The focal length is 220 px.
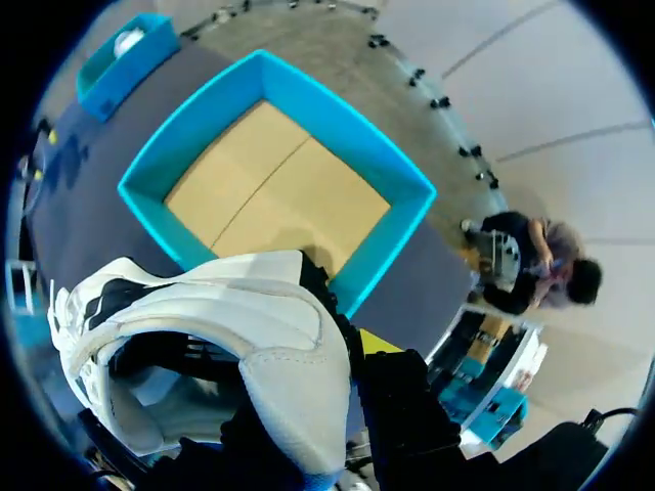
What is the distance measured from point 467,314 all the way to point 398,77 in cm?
189.2

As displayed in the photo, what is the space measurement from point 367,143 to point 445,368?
1.354 meters

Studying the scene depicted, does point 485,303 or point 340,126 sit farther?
point 485,303

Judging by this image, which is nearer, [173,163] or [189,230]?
[173,163]

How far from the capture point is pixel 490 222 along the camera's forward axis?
3.991 feet

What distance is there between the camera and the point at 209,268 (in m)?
0.107

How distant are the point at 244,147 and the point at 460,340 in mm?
1439

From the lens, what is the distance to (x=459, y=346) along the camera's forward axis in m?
1.116

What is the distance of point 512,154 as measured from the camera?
1.154 metres

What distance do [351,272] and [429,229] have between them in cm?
22.6

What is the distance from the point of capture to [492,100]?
96.4cm

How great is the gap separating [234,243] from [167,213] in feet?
0.475

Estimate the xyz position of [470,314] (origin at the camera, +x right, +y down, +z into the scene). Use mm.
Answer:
(840, 412, 1191)

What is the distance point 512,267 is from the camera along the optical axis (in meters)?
1.697

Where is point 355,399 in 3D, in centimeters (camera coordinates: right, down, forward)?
(3.2, 34.5, 41.7)

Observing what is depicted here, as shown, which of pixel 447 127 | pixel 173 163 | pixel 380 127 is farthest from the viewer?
pixel 447 127

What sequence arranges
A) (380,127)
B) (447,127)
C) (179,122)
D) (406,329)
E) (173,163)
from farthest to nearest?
(447,127) > (380,127) > (406,329) > (173,163) > (179,122)

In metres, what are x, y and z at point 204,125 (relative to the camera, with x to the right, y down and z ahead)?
(-0.232, -0.213, 0.262)

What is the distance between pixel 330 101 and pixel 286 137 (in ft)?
0.443

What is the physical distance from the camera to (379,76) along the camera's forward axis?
1.254m

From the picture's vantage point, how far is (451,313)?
0.484 metres

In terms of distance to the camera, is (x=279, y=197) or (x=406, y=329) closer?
(x=279, y=197)

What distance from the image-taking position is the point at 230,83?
228mm
